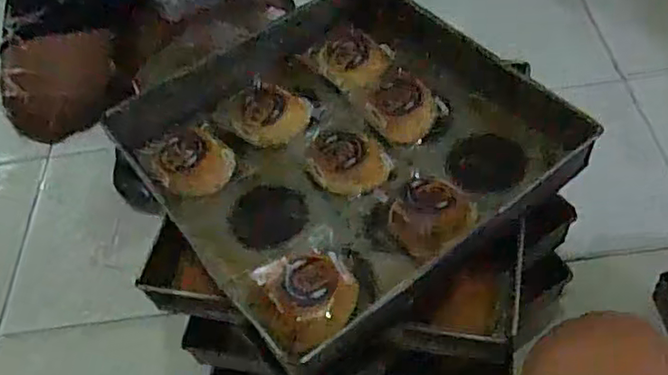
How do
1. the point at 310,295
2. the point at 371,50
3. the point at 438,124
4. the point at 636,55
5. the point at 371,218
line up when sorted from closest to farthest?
the point at 310,295, the point at 371,218, the point at 438,124, the point at 371,50, the point at 636,55

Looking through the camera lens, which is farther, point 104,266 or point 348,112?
point 104,266

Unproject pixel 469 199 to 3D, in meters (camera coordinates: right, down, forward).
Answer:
(0.150, 0.014, 0.665)

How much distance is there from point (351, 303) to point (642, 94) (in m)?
1.403

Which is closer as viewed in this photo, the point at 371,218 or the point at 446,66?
the point at 371,218

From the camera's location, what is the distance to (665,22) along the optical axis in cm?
162.3

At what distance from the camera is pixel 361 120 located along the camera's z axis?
0.761m

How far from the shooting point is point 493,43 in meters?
1.689

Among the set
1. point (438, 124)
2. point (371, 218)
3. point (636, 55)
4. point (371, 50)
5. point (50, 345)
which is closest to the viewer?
point (371, 218)

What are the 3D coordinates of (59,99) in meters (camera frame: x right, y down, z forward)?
(-0.375, -0.121, 0.857)

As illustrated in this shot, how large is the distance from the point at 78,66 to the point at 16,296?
1.684 ft

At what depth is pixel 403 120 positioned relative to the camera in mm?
748

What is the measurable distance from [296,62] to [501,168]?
312 millimetres

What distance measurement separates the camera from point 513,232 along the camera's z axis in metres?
0.626

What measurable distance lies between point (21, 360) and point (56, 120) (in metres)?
0.462

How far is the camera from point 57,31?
2.748 feet

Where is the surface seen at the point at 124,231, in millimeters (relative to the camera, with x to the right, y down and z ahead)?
(-409, 86, 1218)

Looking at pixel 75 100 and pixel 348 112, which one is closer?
pixel 348 112

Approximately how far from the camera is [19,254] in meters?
1.213

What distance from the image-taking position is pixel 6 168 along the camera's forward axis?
4.518ft

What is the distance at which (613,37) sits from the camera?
1.695 m

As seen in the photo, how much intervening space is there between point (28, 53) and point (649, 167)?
0.983 metres

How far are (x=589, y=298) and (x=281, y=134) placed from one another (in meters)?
0.529
